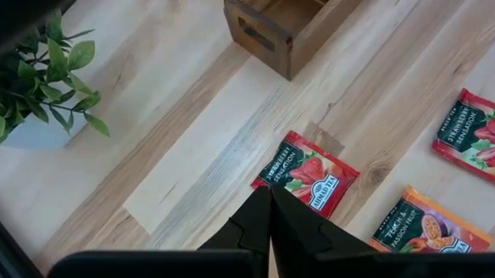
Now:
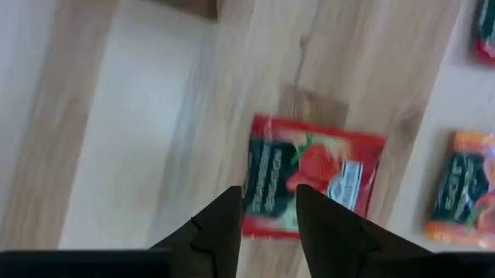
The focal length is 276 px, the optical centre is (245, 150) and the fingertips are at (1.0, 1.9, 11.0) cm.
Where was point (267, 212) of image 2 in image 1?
[273, 182]
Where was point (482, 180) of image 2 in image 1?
[418, 228]
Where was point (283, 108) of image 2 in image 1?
[306, 133]
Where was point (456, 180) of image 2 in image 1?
[399, 219]
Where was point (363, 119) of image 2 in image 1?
[350, 157]
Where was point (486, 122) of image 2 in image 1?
[433, 193]
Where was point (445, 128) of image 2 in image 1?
[402, 185]
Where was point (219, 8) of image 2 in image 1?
[293, 76]
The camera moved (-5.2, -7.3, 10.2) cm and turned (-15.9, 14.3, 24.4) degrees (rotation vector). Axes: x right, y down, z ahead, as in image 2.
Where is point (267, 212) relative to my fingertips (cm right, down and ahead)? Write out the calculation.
Same point in image 1: (273, 182)
Lens distortion: small
Without the rotation = (273, 182) rotated by (15.9, -14.3, -24.4) degrees = (200, 107)
Disparity in y = 107 − 212 = -105 px
Pixels from centre = 107 − 150 = -43 px
Depth = (focal length × move down − pixels from centre × move ahead) ÷ disparity = (276 × (-7.3) − (-43) × 10.2) ÷ (-105) = (-2014.8 − (-438.6)) ÷ (-105) = -1576.2 ÷ (-105) = 15.0 cm
Right of the camera = (x − centre x) × depth ÷ focal length = (267 − 245) × 15.0 ÷ 276 = 1.2 cm
Down from the camera = (y − centre y) × depth ÷ focal length = (212 − 150) × 15.0 ÷ 276 = 3.4 cm
From the fingertips = (right, down, depth) − fingertips = (1.2, 3.4, 15.0) − (1.0, 1.9, 11.0) = (0.2, 1.5, 4.0) cm
Between the fingers? no
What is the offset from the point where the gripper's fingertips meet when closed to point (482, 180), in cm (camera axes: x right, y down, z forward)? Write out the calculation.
Same point in image 1: (418, 228)
Lens distortion: small
Without the rotation = (418, 228) rotated by (15.9, -14.3, -24.4) degrees = (333, 92)
Disparity in x = 333 − 482 = -149 px
Pixels from centre = 333 − 245 = 88 px
Depth = (focal length × move right − pixels from centre × move ahead) ÷ disparity = (276 × (-5.2) − 88 × 10.2) ÷ (-149) = (-1435.2 − 897.6) ÷ (-149) = -2332.8 ÷ (-149) = 15.7 cm
Right of the camera ≈ 13.7 cm
Down from the camera ≈ 1.7 cm
From the fingertips = (right, down, depth) − fingertips = (13.7, 1.7, 15.7) − (1.0, 1.9, 11.0) = (12.7, -0.2, 4.7) cm
Between the fingers? no
